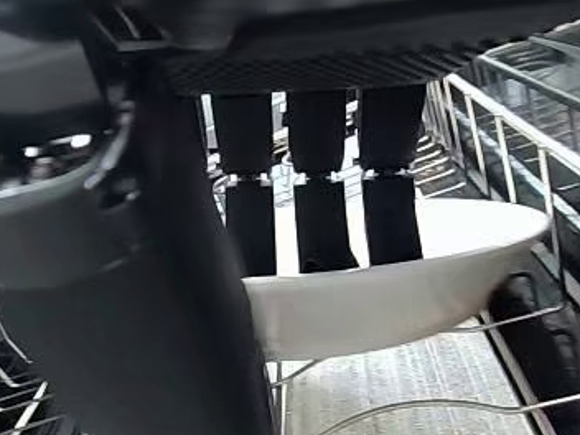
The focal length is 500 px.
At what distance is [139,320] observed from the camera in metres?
0.063

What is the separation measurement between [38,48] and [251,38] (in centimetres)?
2.2

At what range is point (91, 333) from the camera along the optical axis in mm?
63

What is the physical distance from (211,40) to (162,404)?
5.1 centimetres

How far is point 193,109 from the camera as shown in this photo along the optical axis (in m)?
0.071

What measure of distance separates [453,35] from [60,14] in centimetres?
4.4

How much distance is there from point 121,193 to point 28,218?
0.40 inches

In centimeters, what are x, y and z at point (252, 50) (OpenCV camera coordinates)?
(-0.5, -2.1, 6.1)

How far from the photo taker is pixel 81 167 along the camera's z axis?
0.177 feet

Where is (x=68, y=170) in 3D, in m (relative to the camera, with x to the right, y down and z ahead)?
(-0.025, -0.005, 0.054)

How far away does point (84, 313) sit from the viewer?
0.061 m

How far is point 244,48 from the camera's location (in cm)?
6.0

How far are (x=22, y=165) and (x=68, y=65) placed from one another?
0.013m

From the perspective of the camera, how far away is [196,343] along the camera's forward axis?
0.068m

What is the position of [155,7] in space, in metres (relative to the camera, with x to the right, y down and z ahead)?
(-0.013, -0.021, 0.050)

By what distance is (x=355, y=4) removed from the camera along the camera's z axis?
5.2cm

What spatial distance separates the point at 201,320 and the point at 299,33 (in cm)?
3.9

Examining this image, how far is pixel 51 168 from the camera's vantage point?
0.055 meters
